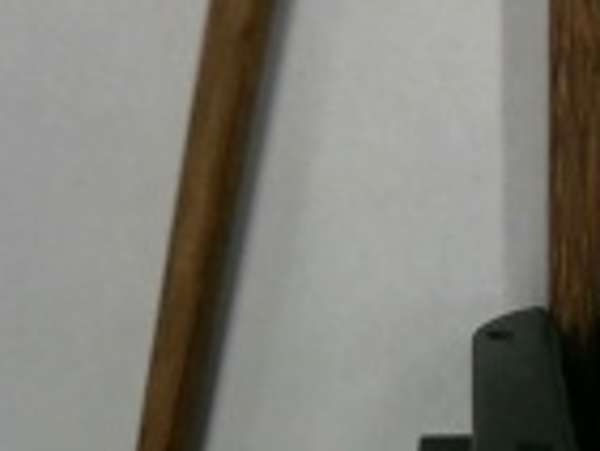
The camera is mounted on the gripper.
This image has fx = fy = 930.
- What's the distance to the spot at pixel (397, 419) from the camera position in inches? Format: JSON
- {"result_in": 4.5}
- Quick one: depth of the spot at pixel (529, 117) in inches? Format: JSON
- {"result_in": 4.2}
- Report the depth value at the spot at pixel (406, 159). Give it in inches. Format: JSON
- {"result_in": 4.4}
